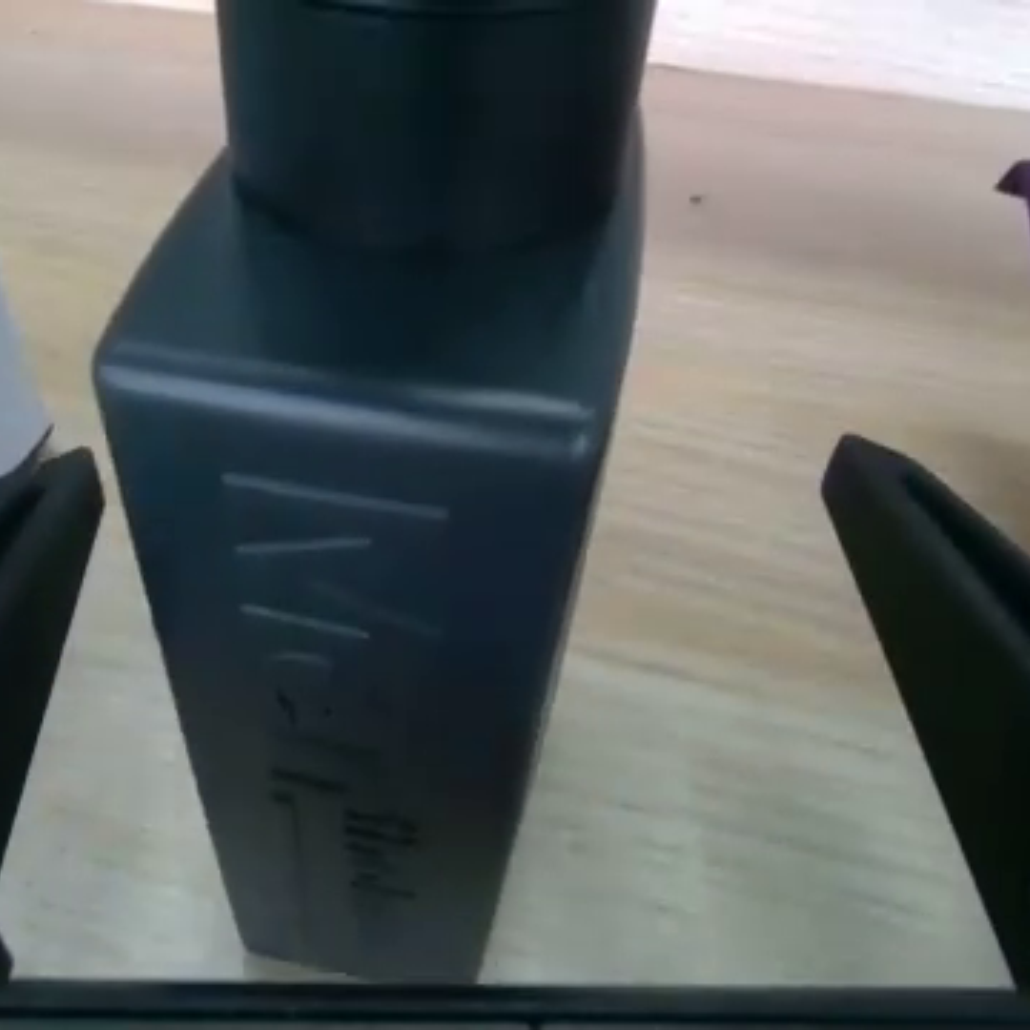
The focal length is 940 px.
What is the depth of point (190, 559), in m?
0.078
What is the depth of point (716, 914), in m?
0.139
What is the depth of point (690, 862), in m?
0.144
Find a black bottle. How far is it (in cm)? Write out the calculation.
Pixel: (361, 361)
Opposite edges: (103, 407), (594, 506)
Size in pixels = sqrt((594 - 103)^2 + (506 - 407)^2) = 501 px
True size ≈ 3.6 cm
Distance from the camera = focal length * true size / size in pixels = 940 * 3.6 / 501 = 6.8 cm
